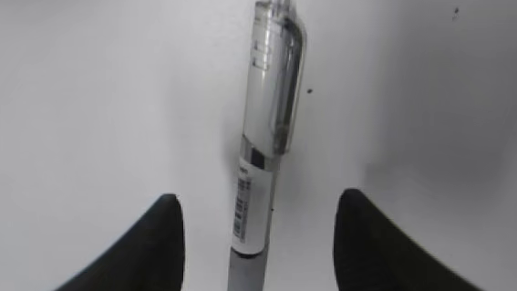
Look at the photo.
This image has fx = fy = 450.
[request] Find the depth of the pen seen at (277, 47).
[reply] 5.3 in
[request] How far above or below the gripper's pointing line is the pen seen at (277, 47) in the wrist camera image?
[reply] 1.6 in up
